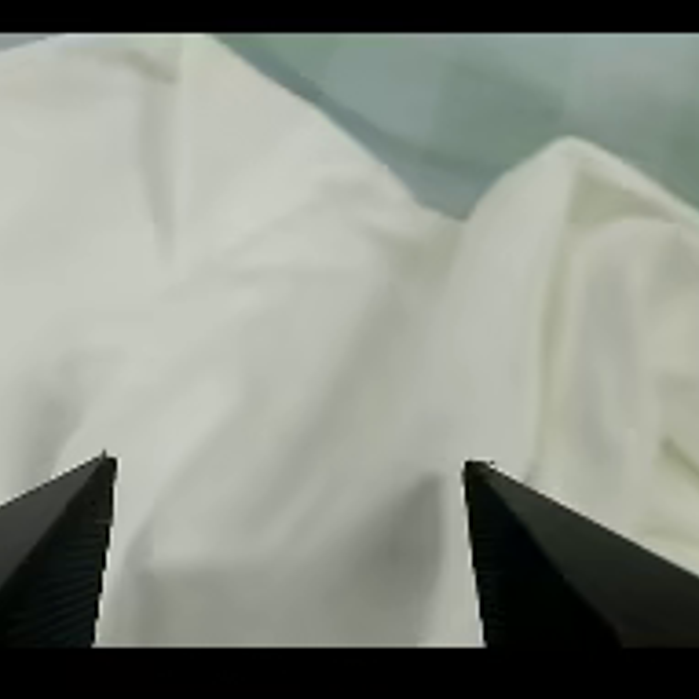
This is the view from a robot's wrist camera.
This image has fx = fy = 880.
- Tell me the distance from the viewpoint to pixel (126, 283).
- 0.279 meters.
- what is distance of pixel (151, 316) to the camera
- 0.276 meters.
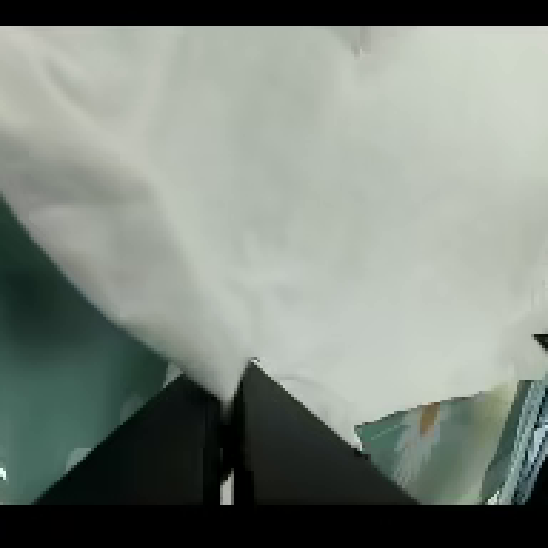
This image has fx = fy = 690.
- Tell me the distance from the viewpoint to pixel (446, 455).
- 0.585 meters.
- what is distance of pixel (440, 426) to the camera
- 0.535 meters.
